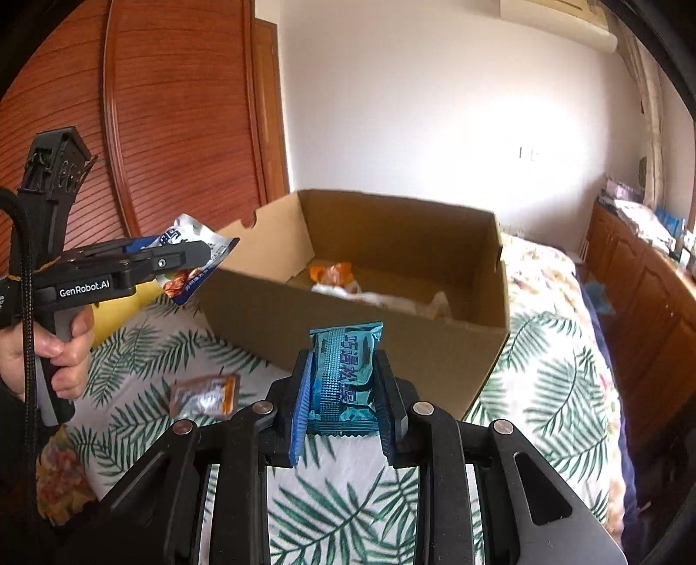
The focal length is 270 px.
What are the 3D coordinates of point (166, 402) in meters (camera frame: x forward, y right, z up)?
(0.228, -0.191, -0.125)

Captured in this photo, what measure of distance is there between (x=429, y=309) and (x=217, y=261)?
0.752 feet

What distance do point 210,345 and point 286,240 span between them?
0.190 meters

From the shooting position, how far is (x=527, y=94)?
3.531ft

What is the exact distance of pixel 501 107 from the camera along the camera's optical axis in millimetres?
1228

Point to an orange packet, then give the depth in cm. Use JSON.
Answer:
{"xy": [332, 273], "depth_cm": 38.5}

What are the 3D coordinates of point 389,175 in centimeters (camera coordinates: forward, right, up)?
(186.5, 35.6, 84.4)

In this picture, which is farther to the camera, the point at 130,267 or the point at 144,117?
the point at 144,117

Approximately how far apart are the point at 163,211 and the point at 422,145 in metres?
1.647

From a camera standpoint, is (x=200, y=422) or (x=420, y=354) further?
(x=200, y=422)

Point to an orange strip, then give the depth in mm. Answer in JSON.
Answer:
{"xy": [228, 394], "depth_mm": 234}

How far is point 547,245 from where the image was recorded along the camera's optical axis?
62.32 inches

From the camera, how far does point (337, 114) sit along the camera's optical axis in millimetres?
1727

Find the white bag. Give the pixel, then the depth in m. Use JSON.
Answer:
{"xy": [191, 235], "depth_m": 0.181}

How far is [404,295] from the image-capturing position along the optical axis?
365 mm

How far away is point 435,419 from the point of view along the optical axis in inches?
2.66

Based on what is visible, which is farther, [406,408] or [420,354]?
[420,354]

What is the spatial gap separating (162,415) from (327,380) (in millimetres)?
234

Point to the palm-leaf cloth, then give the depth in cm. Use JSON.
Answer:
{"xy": [552, 391], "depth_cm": 20.5}

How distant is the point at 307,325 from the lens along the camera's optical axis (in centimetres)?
20.2

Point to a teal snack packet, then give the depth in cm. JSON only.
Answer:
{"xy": [343, 374], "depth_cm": 10.7}

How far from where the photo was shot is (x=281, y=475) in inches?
6.92
